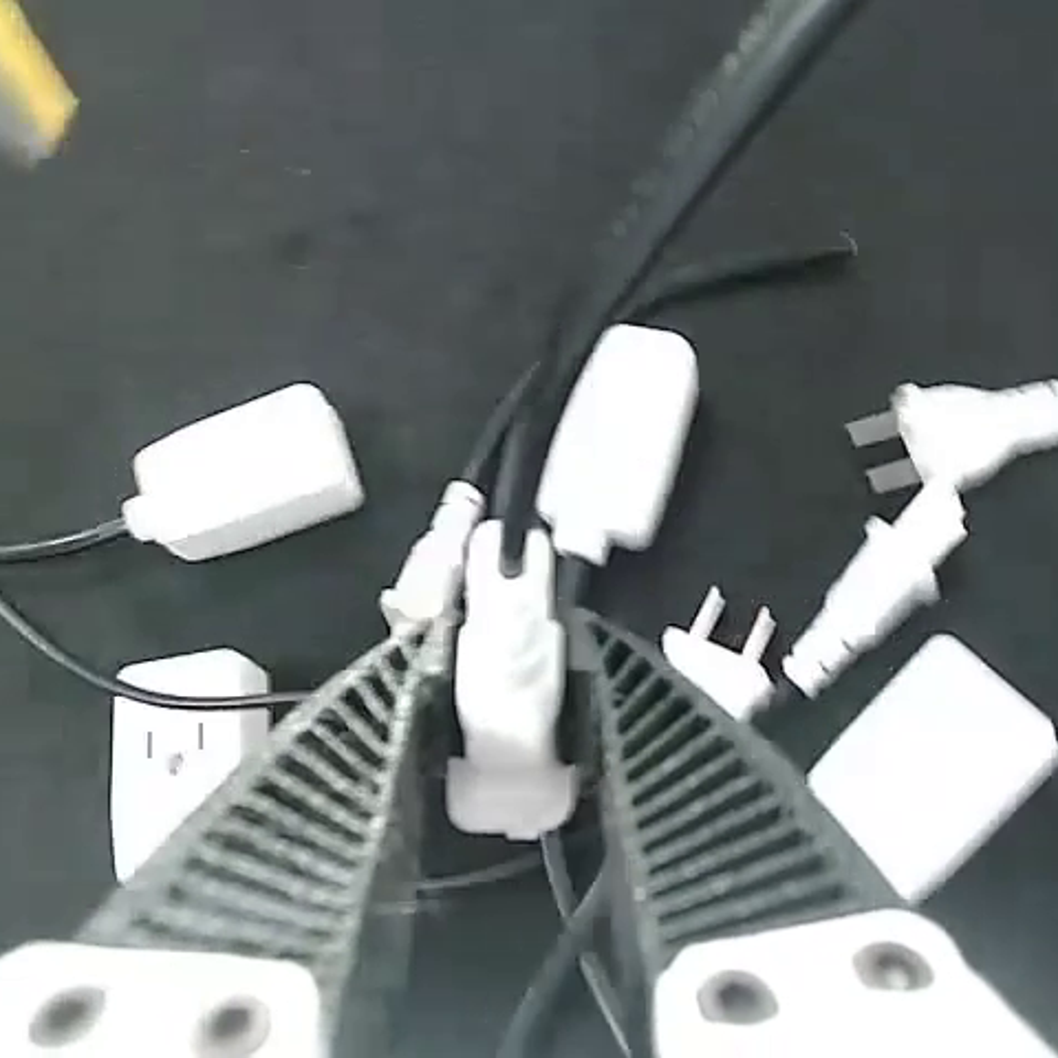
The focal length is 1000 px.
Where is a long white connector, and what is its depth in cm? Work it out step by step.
Location: (503, 728)
Opposite edges: (455, 677), (565, 685)
Size in the image = sqrt((565 - 455)^2 + (685 - 677)^2) = 110 px
True size ≈ 1.3 cm
Distance from the camera = focal length * true size / size in the image = 1000 * 1.3 / 110 = 11.8 cm
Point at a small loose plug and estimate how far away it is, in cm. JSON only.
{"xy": [430, 576], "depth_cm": 22.7}
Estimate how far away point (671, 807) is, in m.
0.095
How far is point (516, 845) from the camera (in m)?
0.220
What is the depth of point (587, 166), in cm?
28.7
